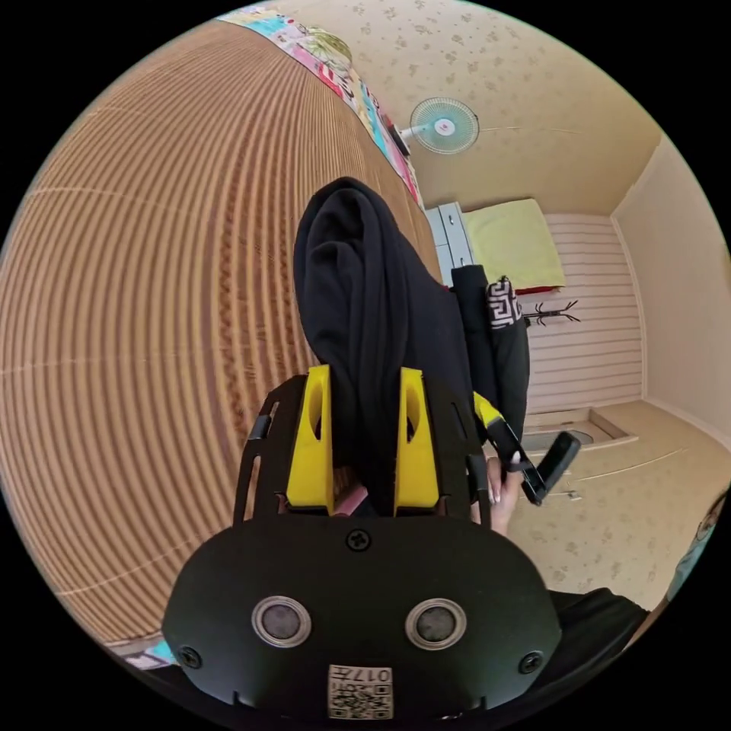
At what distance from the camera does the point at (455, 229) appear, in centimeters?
Looks like 175.7 cm.
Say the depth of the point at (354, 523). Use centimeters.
Depth: 4.9 cm.
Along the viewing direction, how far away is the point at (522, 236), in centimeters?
Somewhere near 160.6 cm.
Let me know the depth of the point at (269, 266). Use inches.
Around 5.7 in.
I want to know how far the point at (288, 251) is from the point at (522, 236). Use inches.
Straight line: 100.8 in.
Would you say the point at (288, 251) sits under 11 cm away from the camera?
No.
